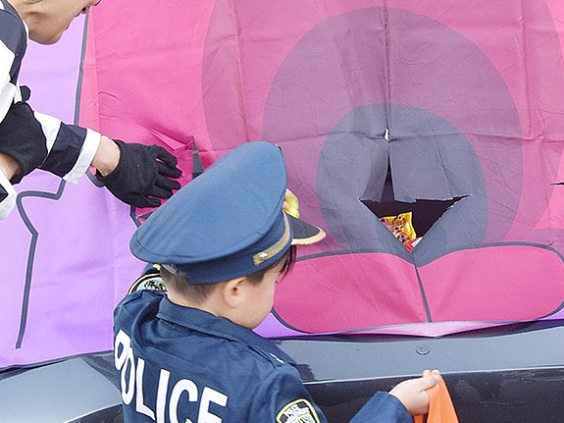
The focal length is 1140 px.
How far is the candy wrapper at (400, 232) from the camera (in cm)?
265.8
